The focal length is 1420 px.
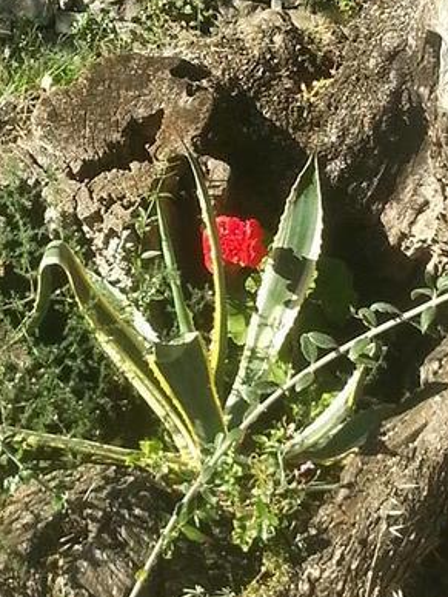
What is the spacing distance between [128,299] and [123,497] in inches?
23.9

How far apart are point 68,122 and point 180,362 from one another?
1.04 metres

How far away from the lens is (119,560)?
3380mm

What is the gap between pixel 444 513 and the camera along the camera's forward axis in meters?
3.55

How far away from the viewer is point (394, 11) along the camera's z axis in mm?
4432

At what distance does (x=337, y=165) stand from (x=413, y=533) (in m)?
1.28

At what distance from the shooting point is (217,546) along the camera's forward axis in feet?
11.5

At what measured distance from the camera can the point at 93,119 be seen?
13.7ft

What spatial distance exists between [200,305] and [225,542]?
79 centimetres

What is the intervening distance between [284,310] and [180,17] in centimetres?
302

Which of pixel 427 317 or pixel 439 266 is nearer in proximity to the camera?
pixel 427 317

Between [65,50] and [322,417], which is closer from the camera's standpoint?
[322,417]

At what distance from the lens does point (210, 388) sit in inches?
140

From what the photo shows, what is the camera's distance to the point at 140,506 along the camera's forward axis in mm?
3472

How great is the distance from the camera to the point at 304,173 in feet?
12.6

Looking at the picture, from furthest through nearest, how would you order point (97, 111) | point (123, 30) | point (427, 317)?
1. point (123, 30)
2. point (97, 111)
3. point (427, 317)

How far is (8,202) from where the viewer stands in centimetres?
398

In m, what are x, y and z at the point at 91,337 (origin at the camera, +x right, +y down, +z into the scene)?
(-0.36, 0.11, 3.86)

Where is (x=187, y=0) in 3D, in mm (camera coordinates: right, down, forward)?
(-168, -1359, 6475)

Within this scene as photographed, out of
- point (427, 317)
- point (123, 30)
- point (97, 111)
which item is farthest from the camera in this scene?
point (123, 30)

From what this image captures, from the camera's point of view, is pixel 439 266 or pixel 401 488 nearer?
pixel 401 488

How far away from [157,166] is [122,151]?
0.18m

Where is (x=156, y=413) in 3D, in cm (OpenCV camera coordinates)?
(-18, 31, 379)
